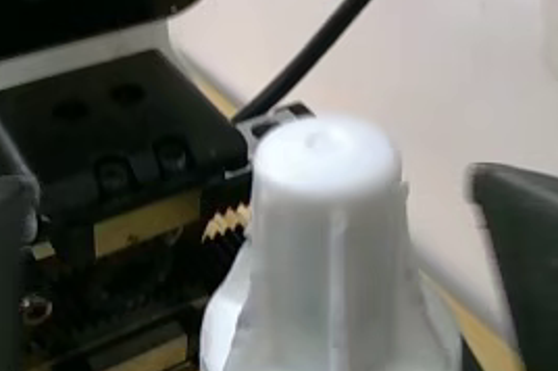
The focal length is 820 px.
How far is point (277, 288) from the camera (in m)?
0.079
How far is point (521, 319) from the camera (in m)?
0.090
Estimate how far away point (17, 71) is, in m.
0.139
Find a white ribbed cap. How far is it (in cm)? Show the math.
Location: (332, 359)
Endpoints: (203, 338), (459, 338)
Apparent size = 459 - 203 = 256 px
Actual size ≈ 2.7 cm
Distance from the camera = focal length × actual size / apparent size = 820 × 2.7 / 256 = 8.6 cm
